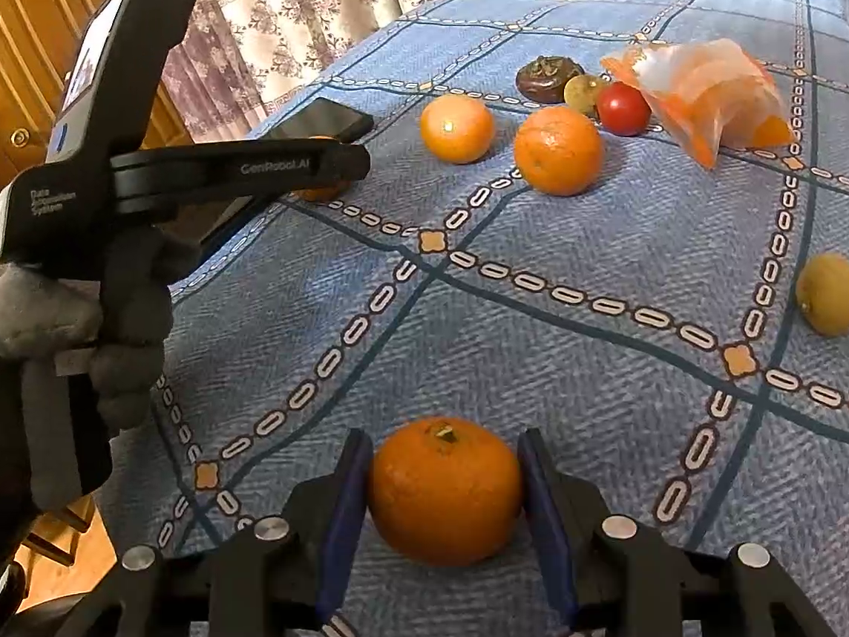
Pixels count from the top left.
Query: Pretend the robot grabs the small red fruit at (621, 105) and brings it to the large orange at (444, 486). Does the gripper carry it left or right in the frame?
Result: left
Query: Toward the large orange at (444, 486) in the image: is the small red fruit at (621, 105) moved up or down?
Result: down
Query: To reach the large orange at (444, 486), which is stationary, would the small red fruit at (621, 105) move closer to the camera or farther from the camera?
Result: closer
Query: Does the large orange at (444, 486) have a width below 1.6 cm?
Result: no
